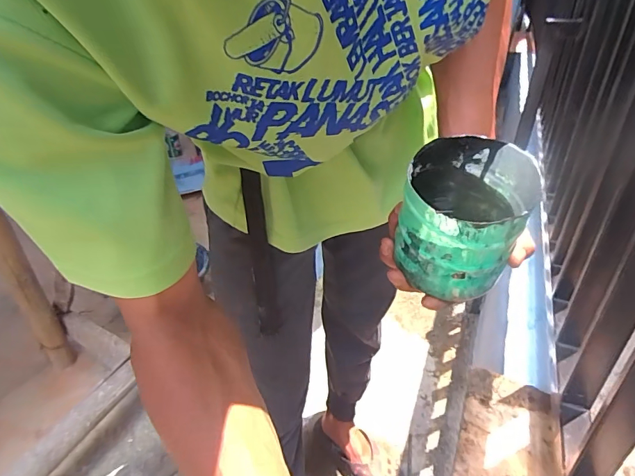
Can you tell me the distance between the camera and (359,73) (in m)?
0.30

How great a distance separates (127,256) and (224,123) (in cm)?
10.4

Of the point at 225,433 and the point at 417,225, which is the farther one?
the point at 417,225

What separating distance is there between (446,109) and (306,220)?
20.1 centimetres

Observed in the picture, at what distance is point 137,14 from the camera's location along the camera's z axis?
0.635 feet

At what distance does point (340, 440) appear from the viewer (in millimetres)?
983

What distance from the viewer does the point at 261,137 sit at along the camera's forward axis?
0.966ft

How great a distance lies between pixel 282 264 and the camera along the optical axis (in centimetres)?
55.1

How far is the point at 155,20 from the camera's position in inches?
7.84

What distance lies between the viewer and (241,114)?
0.27 metres

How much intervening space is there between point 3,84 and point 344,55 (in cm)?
18.8

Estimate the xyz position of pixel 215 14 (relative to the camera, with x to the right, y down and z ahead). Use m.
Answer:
(-0.052, -0.114, 0.212)

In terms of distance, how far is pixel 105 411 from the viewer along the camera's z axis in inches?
37.34

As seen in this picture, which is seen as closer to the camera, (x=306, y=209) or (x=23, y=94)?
(x=23, y=94)

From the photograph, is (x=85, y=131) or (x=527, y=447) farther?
(x=527, y=447)

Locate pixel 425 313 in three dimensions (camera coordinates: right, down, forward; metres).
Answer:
(0.373, 0.260, 1.438)

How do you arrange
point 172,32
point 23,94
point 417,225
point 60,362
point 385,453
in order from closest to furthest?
point 23,94
point 172,32
point 417,225
point 385,453
point 60,362

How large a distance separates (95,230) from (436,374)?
45.96 inches

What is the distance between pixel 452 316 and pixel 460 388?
0.28m

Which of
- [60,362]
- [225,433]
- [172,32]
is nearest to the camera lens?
[172,32]

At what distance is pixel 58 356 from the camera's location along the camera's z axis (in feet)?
4.08

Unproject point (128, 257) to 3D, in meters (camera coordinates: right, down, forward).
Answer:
(-0.117, 0.012, 0.259)

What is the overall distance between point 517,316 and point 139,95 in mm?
744
